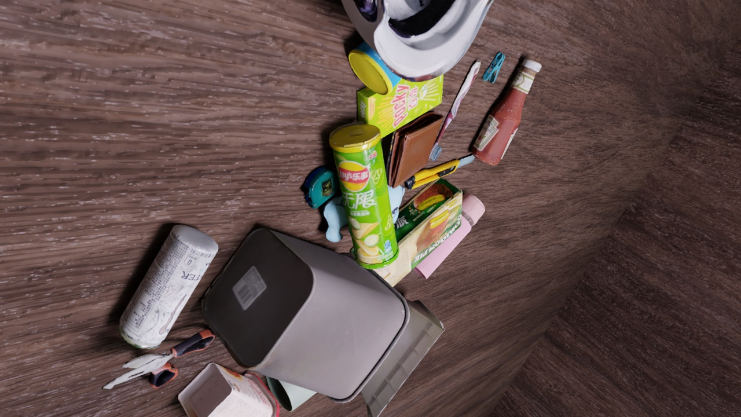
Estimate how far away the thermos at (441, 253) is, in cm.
112.7
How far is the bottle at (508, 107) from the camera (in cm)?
101.6
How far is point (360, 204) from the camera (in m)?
0.739
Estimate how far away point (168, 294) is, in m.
0.605
